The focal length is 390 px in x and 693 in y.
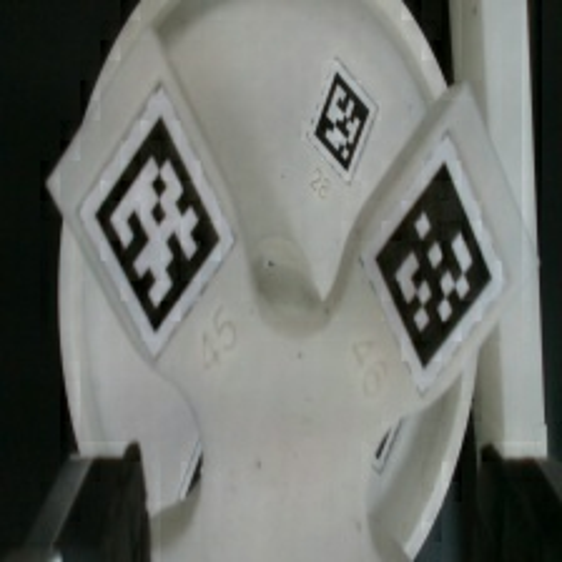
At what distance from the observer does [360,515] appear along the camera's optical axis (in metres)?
0.092

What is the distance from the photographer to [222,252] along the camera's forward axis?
84 millimetres

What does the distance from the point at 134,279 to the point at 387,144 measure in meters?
0.147

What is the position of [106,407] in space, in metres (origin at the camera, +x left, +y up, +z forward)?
(0.091, -0.038, 0.204)

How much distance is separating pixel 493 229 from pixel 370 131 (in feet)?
0.389

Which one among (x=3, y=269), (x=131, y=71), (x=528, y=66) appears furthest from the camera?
(x=3, y=269)

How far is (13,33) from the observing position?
188mm

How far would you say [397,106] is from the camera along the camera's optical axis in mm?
194

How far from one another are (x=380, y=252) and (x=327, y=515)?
0.118 feet

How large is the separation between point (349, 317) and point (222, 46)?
0.133 m

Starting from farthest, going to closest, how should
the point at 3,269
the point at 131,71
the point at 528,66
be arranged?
the point at 3,269
the point at 528,66
the point at 131,71

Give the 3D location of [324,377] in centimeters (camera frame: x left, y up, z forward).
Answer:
(-0.9, -1.3, 8.8)

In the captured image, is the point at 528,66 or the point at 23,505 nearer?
the point at 528,66

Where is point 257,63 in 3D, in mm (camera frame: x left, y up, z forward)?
(14, 59, 194)

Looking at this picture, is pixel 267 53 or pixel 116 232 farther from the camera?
pixel 267 53

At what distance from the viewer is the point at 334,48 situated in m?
0.195

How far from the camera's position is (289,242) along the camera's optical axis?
0.665 ft

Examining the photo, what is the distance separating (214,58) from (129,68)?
119mm

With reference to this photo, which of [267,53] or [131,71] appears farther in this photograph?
[267,53]

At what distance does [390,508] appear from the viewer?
21.4cm

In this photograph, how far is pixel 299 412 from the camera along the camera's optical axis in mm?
89

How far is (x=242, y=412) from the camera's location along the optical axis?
8.8cm

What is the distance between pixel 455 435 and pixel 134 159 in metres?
0.178
